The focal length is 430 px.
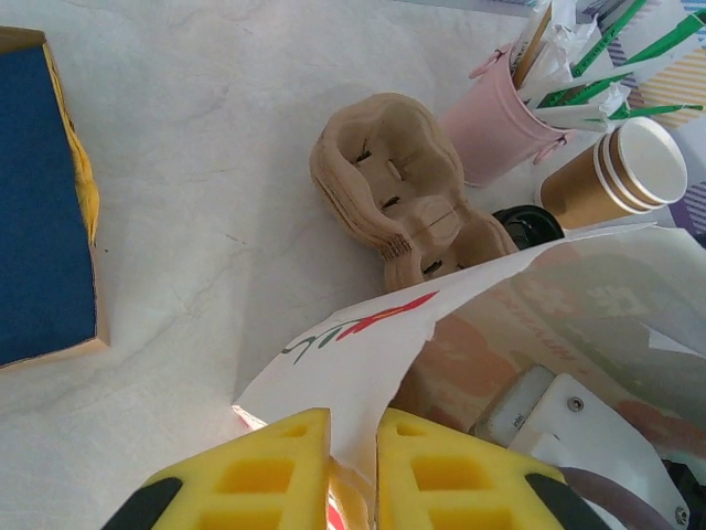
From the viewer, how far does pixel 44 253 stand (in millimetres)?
262

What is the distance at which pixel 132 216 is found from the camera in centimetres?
32.4

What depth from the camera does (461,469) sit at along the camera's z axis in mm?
70

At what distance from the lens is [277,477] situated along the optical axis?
71 millimetres

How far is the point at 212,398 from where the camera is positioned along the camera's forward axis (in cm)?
31.3

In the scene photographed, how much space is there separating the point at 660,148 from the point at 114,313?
49.8cm

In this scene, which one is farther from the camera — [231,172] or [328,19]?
[328,19]

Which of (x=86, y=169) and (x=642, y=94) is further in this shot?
(x=642, y=94)

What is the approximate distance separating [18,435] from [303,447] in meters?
0.287

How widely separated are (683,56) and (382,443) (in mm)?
787

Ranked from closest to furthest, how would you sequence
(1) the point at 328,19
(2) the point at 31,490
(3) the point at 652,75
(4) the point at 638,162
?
(2) the point at 31,490 < (4) the point at 638,162 < (1) the point at 328,19 < (3) the point at 652,75

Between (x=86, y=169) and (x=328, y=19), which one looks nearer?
(x=86, y=169)

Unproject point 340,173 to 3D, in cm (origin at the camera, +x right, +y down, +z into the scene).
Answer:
(-0.5, -6.5, 30.6)

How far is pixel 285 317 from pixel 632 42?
0.702m

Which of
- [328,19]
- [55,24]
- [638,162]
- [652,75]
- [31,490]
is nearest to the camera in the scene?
[31,490]

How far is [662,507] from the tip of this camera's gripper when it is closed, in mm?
139

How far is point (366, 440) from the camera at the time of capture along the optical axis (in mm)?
84

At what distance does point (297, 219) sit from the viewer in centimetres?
37.5

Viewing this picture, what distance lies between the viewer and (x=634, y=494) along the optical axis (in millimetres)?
151

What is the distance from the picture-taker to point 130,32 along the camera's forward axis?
0.361m

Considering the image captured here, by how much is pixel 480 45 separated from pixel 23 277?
52.5 centimetres

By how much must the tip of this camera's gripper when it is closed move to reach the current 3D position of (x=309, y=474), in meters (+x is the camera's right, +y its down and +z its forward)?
(-0.006, -0.004, -0.029)

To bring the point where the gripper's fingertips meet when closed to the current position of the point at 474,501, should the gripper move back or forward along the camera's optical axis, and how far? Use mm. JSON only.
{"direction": "back", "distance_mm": 35}

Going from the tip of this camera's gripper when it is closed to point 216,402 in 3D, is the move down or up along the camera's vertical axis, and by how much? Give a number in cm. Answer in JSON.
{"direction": "down", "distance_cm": 6.4}

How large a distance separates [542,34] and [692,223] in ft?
1.665

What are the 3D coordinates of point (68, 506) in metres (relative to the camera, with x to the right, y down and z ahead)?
(-0.173, 0.149, 0.267)

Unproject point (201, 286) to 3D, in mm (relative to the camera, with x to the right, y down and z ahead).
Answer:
(-111, 15, 330)
